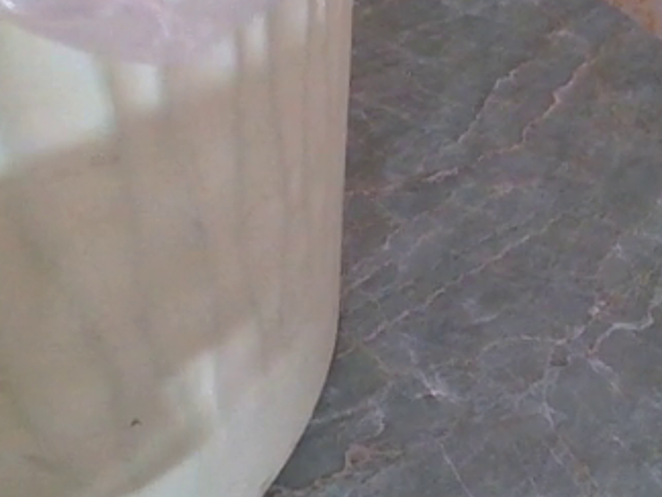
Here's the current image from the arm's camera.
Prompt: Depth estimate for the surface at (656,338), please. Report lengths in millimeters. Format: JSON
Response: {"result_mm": 218}

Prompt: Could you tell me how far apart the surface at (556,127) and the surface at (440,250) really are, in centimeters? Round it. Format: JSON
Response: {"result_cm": 8}

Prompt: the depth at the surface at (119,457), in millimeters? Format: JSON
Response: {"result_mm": 134}

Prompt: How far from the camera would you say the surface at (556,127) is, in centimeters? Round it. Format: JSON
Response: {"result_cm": 29}

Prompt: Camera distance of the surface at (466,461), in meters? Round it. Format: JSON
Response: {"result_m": 0.19}

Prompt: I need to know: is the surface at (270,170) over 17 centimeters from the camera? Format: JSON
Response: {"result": false}

